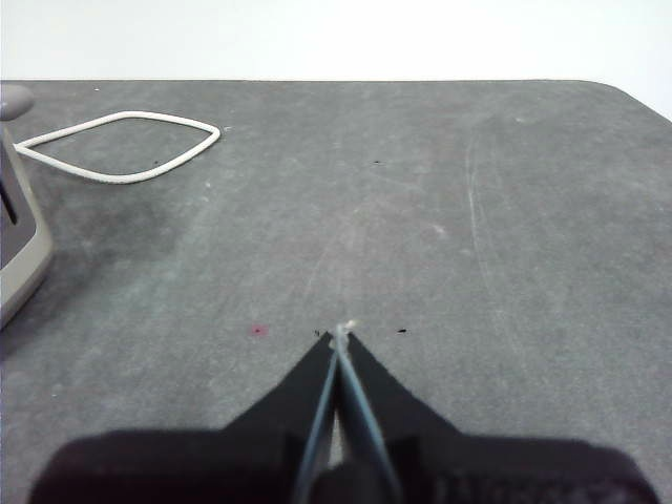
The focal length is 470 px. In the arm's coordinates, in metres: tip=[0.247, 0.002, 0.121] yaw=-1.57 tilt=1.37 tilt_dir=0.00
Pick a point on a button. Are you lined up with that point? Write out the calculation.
Button: at (13, 102)
Going straight down, the gripper lands: below the picture
Gap right in the picture ≈ -0.165 m
Gap up in the picture ≈ 0.137 m
Picture right, in the arm's axes = (cos(yaw), sin(yaw)) = (cos(-1.57), sin(-1.57)) = (0.001, -1.000)
Picture up, in the arm's axes = (-sin(yaw), cos(yaw)) = (1.000, 0.001)
Move = gap right · picture right + gap up · picture up = -0.165 · (0.001, -1.000) + 0.137 · (1.000, 0.001) = (0.137, 0.165) m
Goal = tip + move = (0.247, 0.002) + (0.137, 0.165) = (0.384, 0.167) m
Distance to move = √(0.137² + 0.165²) = 0.214 m
Lined up (within 0.02 m)? 0.214 ≥ 0.02, so no
